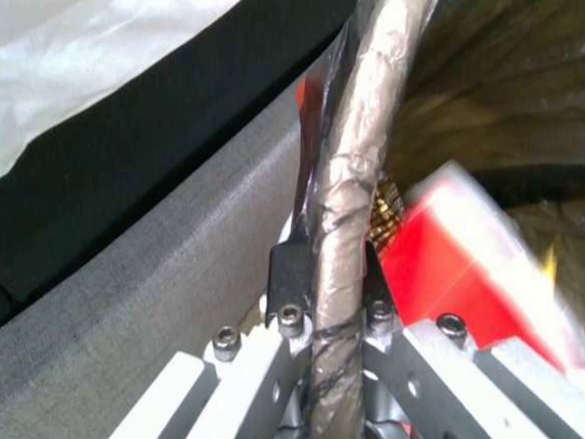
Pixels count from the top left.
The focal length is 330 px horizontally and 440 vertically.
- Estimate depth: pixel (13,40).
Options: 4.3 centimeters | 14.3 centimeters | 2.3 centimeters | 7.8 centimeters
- 14.3 centimeters
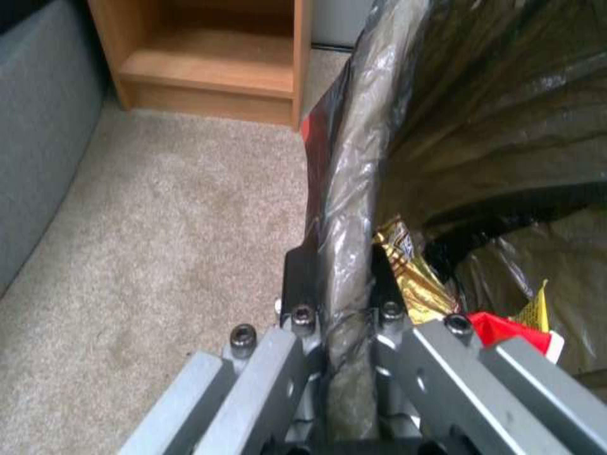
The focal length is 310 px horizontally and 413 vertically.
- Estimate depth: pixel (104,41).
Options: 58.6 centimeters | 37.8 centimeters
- 58.6 centimeters
